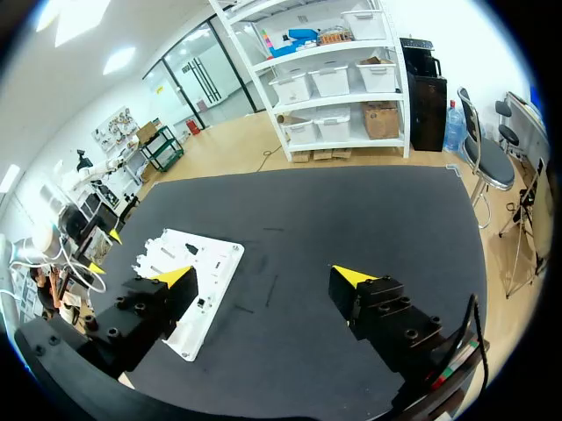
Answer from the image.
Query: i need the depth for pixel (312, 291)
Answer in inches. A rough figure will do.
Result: 10in, roughly.
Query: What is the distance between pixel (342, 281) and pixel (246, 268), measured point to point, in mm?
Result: It comes to 260mm.
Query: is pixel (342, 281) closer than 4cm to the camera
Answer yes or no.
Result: No
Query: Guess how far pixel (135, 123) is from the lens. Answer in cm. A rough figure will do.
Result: Depth: 290cm.
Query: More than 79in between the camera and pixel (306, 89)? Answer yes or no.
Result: No
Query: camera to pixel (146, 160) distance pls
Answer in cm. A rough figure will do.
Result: It's roughly 295cm from the lens.
